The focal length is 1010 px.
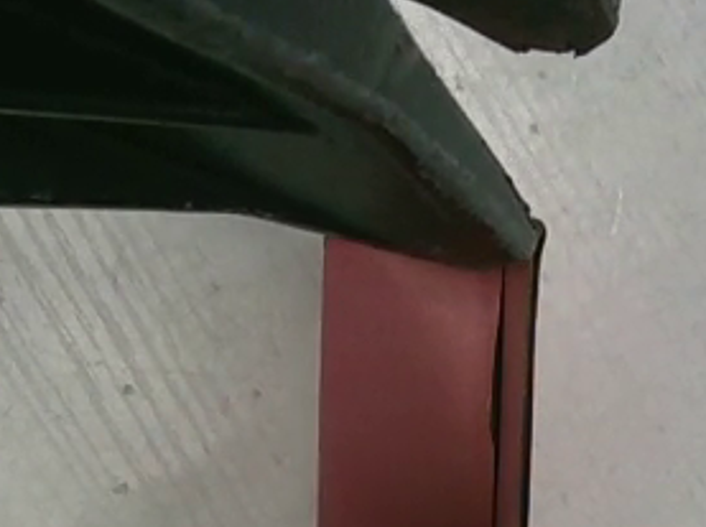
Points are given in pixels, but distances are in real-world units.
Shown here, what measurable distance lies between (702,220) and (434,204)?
0.124m

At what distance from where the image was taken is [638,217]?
20.6 cm

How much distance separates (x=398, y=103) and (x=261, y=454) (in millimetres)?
138

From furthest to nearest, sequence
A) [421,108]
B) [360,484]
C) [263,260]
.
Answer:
[263,260], [360,484], [421,108]

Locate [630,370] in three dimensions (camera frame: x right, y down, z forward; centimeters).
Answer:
(5.8, 2.2, 20.6)

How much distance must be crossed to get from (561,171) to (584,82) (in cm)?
1.9

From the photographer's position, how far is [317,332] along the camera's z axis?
206mm

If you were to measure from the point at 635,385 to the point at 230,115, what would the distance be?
0.146 meters

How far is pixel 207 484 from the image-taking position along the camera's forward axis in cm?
20.6

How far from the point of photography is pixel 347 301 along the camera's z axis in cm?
12.5

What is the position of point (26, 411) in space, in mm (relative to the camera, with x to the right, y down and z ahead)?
(-66, 30, 206)

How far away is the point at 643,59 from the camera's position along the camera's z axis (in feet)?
0.674

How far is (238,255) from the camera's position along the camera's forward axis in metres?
0.205

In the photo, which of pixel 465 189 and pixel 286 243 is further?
pixel 286 243

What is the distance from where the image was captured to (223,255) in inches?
8.09

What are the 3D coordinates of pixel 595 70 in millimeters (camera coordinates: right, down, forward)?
(50, -40, 205)

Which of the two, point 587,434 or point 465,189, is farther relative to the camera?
point 587,434

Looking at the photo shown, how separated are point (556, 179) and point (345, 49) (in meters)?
0.141

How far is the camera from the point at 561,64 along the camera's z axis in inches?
8.08

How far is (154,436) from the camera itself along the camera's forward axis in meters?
0.206

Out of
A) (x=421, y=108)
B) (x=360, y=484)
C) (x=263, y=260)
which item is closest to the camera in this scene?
(x=421, y=108)

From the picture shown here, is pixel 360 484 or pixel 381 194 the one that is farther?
pixel 360 484

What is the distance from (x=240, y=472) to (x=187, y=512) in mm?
14
